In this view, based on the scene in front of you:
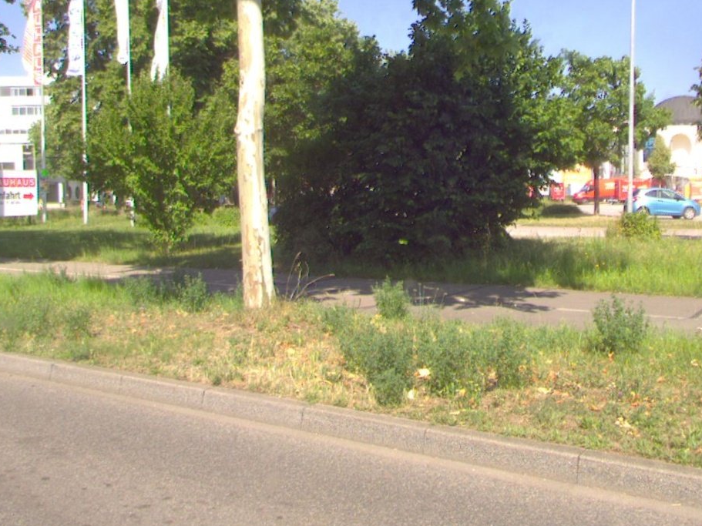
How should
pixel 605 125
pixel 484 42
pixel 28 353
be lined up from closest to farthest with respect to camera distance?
pixel 28 353, pixel 484 42, pixel 605 125

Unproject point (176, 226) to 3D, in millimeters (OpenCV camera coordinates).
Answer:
(-4811, -981, 21180)

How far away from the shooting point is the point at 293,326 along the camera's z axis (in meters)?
8.11

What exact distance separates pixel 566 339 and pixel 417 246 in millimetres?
7911

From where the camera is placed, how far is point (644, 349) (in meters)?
7.32

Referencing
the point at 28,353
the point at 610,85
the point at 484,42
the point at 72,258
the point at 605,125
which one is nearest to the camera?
the point at 28,353

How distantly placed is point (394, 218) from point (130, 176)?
27.9 ft

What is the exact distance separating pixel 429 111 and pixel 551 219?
2505cm

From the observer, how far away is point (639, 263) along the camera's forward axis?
13.1 meters

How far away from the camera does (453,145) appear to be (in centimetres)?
1432

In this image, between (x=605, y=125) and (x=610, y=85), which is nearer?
(x=605, y=125)

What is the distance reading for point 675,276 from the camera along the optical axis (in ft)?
39.8

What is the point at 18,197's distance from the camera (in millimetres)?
34897

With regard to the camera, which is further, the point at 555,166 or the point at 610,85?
the point at 610,85

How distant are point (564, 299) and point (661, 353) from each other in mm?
4069

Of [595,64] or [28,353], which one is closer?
[28,353]

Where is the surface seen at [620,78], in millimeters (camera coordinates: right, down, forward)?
(12503, -8225, 33983)

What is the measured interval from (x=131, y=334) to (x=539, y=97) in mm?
9357

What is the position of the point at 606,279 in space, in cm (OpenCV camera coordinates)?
(424, 26, 1236)

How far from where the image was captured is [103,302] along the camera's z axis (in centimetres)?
1087

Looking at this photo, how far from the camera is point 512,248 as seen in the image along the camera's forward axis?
53.3 feet

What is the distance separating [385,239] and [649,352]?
355 inches

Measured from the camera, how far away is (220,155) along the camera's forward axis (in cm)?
2121
